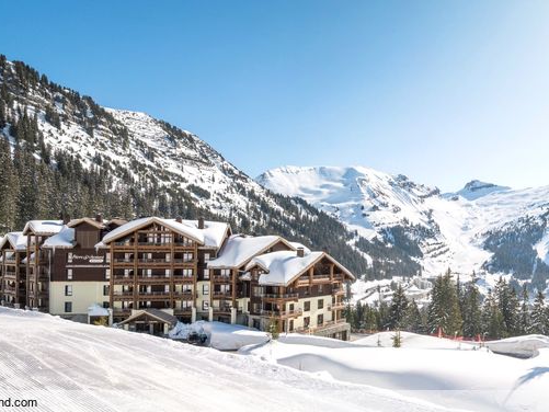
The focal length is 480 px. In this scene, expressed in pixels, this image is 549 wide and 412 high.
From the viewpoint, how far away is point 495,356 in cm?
2846

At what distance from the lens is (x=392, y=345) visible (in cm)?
5737

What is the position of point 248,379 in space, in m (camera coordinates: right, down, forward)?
(-1.07, 7.03, 19.30)

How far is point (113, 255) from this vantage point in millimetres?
59292

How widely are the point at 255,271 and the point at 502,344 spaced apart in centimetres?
3075

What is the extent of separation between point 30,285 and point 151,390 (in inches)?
2139

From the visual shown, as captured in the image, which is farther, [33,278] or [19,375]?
[33,278]

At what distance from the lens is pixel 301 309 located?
58.1 metres

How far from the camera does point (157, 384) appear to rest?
18.1 m

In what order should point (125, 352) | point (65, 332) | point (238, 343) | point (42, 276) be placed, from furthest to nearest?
point (42, 276) > point (238, 343) > point (65, 332) > point (125, 352)

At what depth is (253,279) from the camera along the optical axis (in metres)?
58.2

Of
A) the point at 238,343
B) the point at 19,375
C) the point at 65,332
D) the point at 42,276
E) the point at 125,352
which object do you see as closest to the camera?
the point at 19,375

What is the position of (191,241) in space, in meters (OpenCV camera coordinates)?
(-10.70, 4.59, 61.12)

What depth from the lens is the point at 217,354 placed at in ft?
77.7

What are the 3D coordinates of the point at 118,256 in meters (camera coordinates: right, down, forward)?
(-19.56, 6.42, 59.74)

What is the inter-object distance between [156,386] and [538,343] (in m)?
52.4

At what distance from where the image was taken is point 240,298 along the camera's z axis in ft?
197

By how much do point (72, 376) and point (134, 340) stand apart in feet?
27.1

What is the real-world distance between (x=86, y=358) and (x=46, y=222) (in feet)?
152

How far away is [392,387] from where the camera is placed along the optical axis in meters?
22.0

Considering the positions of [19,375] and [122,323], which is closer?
[19,375]

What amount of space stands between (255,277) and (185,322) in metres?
10.9
